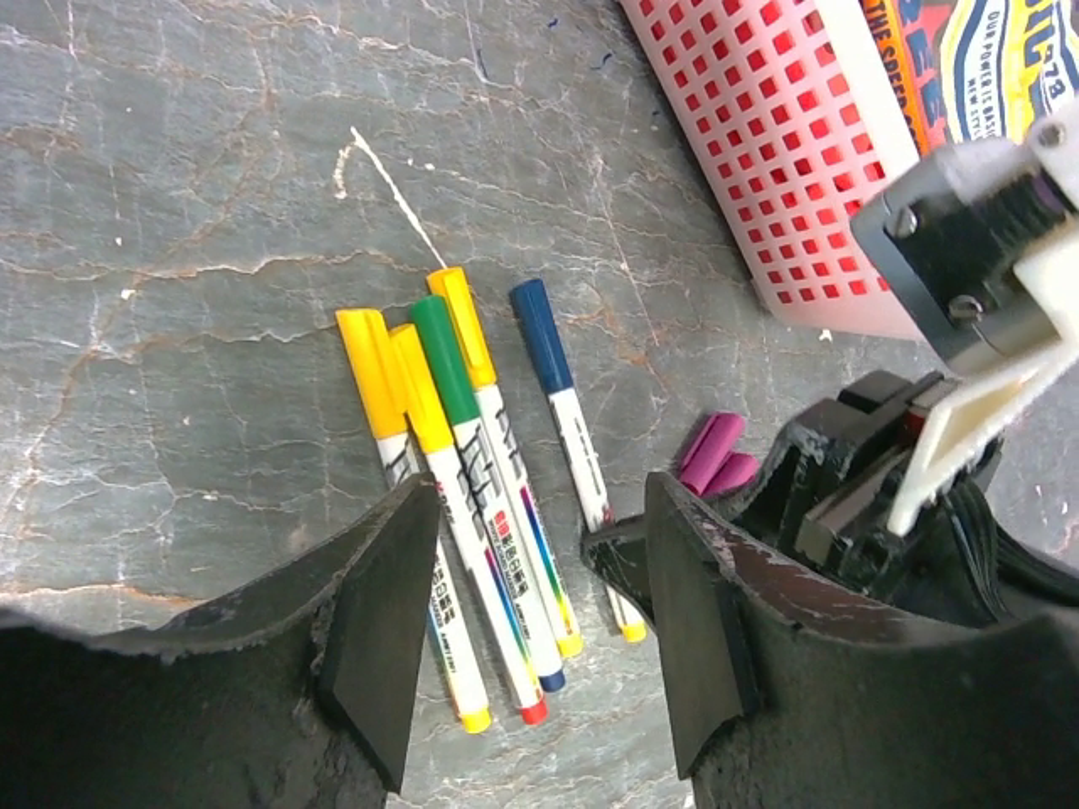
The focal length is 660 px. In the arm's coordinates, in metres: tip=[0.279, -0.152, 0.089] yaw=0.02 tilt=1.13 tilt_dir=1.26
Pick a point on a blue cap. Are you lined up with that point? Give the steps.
Blue cap: pixel (530, 302)
Where the gripper would land if lowered vertically: (406, 492)
Offset right in the picture ≈ 0.038 m
Offset up in the picture ≈ 0.065 m
Picture right, in the arm's axes = (cos(yaw), sin(yaw)) = (cos(0.02), sin(0.02)) = (1.000, 0.020)
Picture up, in the arm's axes = (-sin(yaw), cos(yaw)) = (-0.020, 1.000)
Move = offset right * picture right + offset up * picture up = 0.038 * (1.000, 0.020) + 0.065 * (-0.020, 1.000) = (0.037, 0.066) m
Goal = tip + move = (0.279, -0.152) + (0.037, 0.066) = (0.316, -0.086) m
Distance to move = sqrt(0.037^2 + 0.066^2) = 0.076 m
Lined up (within 0.02 m)? 0.076 >= 0.02, so no
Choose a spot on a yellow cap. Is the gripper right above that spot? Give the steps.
Yellow cap: pixel (447, 282)
Where the gripper would land if lowered vertically: (406, 492)
Offset right in the picture ≈ 0.008 m
Offset up in the picture ≈ 0.068 m
Picture right, in the arm's axes = (cos(yaw), sin(yaw)) = (cos(0.02), sin(0.02)) = (1.000, 0.020)
Picture up, in the arm's axes = (-sin(yaw), cos(yaw)) = (-0.020, 1.000)
Move = offset right * picture right + offset up * picture up = 0.008 * (1.000, 0.020) + 0.068 * (-0.020, 1.000) = (0.007, 0.068) m
Goal = tip + move = (0.279, -0.152) + (0.007, 0.068) = (0.286, -0.084) m
Distance to move = sqrt(0.007^2 + 0.068^2) = 0.068 m
Lined up (within 0.02 m)? 0.068 >= 0.02, so no
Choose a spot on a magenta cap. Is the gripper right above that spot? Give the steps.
Magenta cap: pixel (720, 430)
Where the gripper would land if lowered vertically: (406, 492)
Offset right in the picture ≈ 0.139 m
Offset up in the picture ≈ 0.026 m
Picture right, in the arm's axes = (cos(yaw), sin(yaw)) = (cos(0.02), sin(0.02)) = (1.000, 0.020)
Picture up, in the arm's axes = (-sin(yaw), cos(yaw)) = (-0.020, 1.000)
Move = offset right * picture right + offset up * picture up = 0.139 * (1.000, 0.020) + 0.026 * (-0.020, 1.000) = (0.138, 0.029) m
Goal = tip + move = (0.279, -0.152) + (0.138, 0.029) = (0.417, -0.123) m
Distance to move = sqrt(0.138^2 + 0.029^2) = 0.141 m
Lined up (within 0.02 m)? 0.141 >= 0.02, so no
